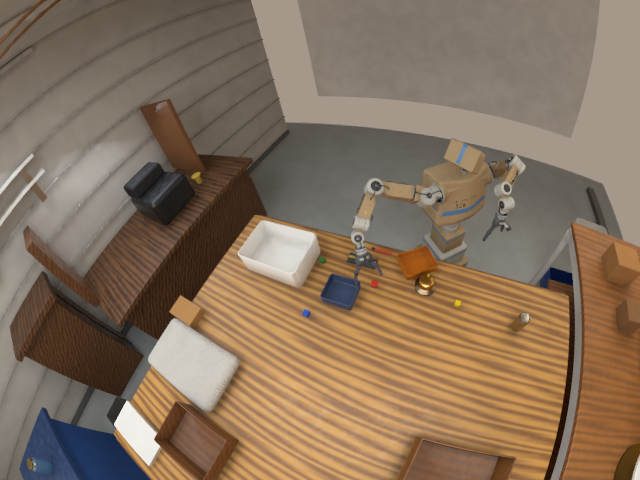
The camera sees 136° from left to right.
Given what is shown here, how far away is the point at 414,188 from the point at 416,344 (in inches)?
31.49

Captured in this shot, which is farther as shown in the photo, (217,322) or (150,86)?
(150,86)

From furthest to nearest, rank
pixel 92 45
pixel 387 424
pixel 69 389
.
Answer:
1. pixel 69 389
2. pixel 92 45
3. pixel 387 424

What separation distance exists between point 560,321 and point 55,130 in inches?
154.54

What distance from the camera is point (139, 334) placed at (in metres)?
2.496

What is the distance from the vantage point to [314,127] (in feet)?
15.082

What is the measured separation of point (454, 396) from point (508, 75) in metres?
5.130

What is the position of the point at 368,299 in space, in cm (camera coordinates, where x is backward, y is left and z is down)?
(-143.7, -26.5, 32.5)

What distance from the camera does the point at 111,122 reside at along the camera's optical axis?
6.215 feet

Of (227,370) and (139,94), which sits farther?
(139,94)

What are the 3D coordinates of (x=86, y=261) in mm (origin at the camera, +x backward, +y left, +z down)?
(-1989, 2336, 215)

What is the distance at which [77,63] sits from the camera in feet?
4.352

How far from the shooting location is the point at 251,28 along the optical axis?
9.879 feet

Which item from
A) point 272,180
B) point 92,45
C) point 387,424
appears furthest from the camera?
point 272,180

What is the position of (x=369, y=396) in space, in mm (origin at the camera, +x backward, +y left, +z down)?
(-1109, -232, 735)

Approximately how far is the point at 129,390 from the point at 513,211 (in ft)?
15.749

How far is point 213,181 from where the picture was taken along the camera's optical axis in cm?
242.4

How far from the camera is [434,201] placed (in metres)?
1.332

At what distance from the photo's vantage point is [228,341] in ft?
4.626

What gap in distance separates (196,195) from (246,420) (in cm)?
196.9

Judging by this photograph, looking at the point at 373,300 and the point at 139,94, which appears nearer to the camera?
the point at 373,300

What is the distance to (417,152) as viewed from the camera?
3625 mm

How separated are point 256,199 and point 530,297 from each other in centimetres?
267.6
